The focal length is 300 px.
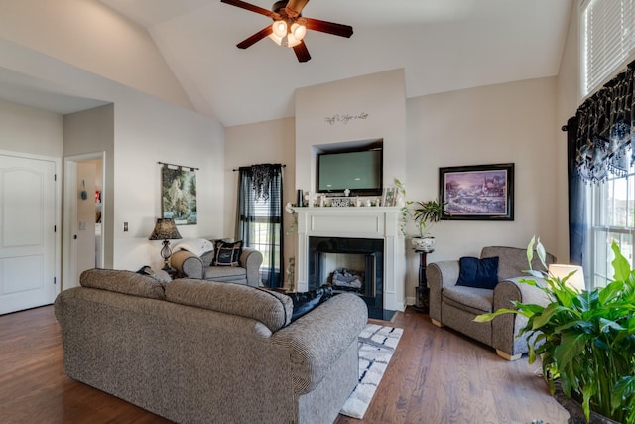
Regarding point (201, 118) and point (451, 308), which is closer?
point (451, 308)

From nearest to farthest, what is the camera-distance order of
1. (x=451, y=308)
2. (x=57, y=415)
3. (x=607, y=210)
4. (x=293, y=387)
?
(x=293, y=387) → (x=57, y=415) → (x=607, y=210) → (x=451, y=308)

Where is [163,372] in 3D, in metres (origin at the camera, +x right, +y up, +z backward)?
(-0.93, -0.97, -1.80)

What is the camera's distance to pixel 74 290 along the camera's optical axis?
2.23 meters

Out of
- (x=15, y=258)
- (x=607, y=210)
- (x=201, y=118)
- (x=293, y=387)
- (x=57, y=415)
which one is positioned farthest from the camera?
(x=201, y=118)

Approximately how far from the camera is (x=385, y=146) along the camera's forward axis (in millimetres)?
4074

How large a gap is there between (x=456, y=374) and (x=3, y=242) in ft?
18.0

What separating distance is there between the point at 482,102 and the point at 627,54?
1.99 metres

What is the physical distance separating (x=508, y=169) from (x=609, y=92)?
1802 mm

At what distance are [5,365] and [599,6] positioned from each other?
5.78 meters

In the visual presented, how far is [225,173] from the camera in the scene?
5.78m

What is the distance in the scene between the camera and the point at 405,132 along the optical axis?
4.04m

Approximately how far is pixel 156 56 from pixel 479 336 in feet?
18.5

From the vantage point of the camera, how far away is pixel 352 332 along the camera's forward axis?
5.96ft

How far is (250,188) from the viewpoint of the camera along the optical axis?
5445mm

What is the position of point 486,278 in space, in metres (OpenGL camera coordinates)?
(1.94, -0.76, -3.42)

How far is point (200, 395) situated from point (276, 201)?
12.1ft

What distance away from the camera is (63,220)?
4.46 meters

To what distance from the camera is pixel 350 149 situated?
459 cm

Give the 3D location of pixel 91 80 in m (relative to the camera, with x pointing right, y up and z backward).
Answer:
(-2.81, 1.63, -3.72)

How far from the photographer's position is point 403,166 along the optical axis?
4.02 metres

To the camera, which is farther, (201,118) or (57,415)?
(201,118)

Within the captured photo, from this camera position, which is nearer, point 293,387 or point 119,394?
point 293,387
